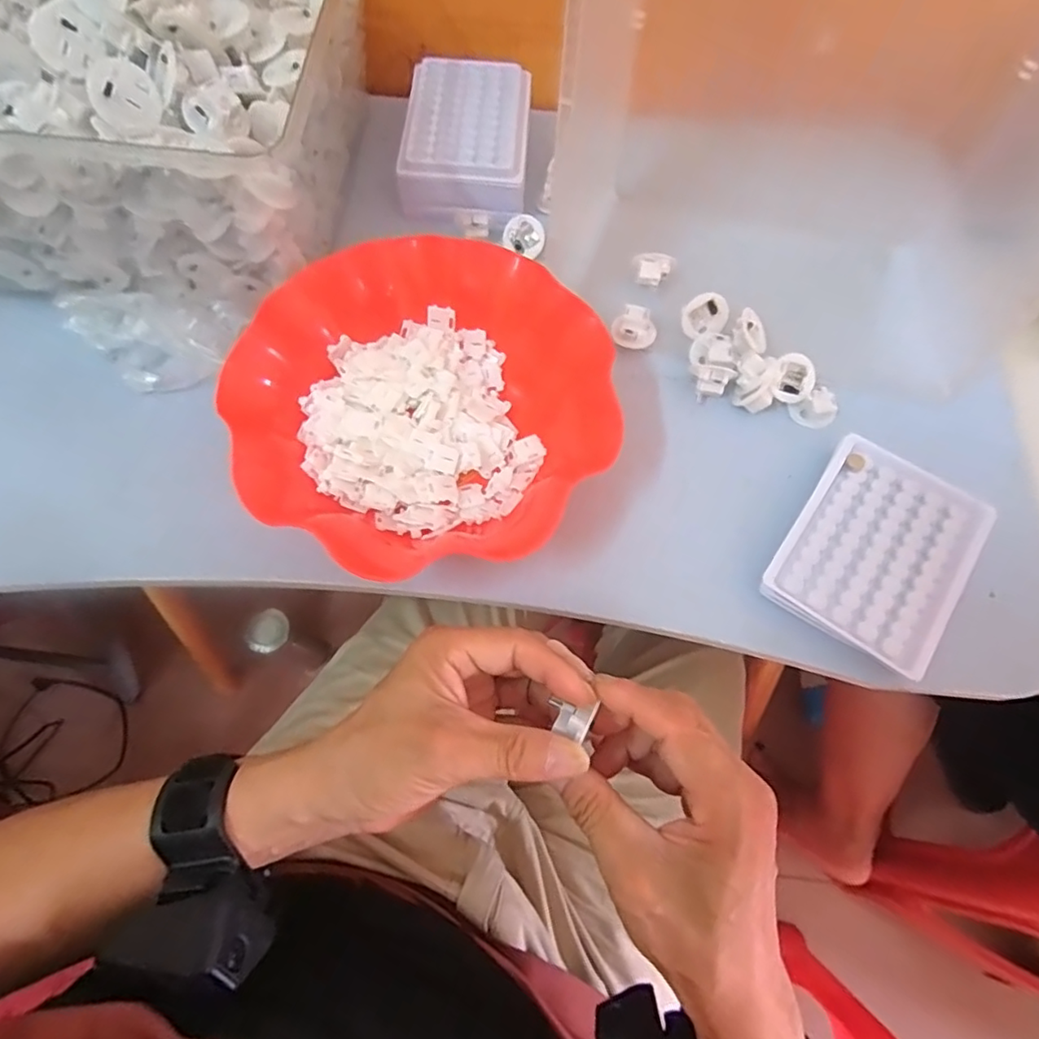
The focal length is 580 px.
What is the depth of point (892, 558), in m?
0.35
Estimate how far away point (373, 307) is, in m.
0.34
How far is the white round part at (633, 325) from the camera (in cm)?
41.8
